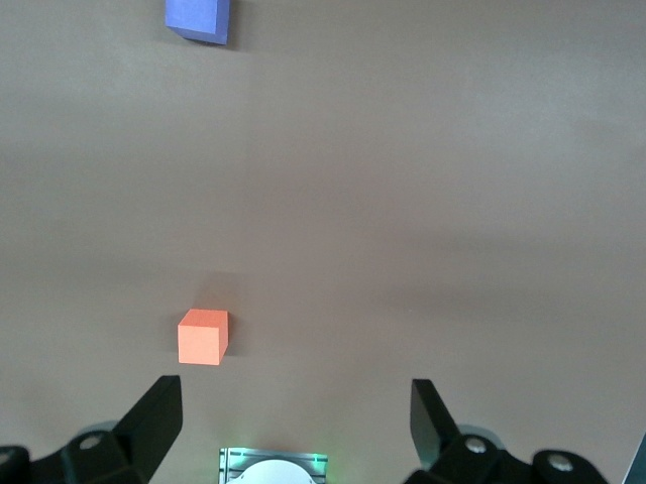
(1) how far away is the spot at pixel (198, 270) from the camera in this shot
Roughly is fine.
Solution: 24 inches.
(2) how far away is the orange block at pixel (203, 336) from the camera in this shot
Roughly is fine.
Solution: 23 inches.
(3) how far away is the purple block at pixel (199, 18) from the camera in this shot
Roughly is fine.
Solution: 18 inches.
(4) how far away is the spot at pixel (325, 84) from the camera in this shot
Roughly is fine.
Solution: 21 inches.
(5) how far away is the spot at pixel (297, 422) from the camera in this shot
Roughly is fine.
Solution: 27 inches.
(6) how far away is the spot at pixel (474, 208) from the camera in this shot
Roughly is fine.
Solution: 23 inches.
